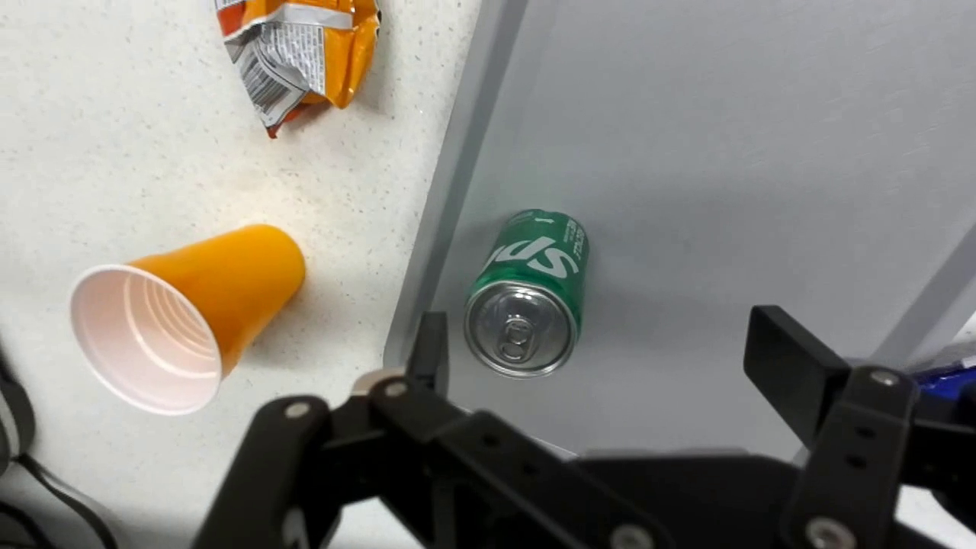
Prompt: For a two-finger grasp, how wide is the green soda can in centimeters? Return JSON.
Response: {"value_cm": 5.3}

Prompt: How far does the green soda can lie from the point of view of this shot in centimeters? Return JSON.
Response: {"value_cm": 25.6}

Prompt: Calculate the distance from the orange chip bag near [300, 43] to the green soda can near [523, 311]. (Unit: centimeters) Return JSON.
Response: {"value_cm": 17.8}

